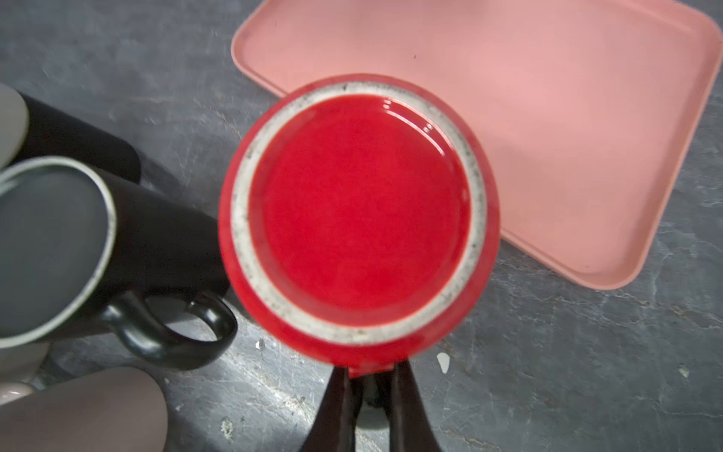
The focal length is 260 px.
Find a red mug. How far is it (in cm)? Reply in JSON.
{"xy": [360, 212], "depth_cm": 7.6}
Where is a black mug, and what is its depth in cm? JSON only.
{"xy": [101, 247], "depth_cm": 11.1}
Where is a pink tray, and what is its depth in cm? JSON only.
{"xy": [576, 83], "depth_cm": 22.8}
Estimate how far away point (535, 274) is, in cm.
19.4
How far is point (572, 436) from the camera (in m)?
0.17
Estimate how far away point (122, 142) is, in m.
0.22
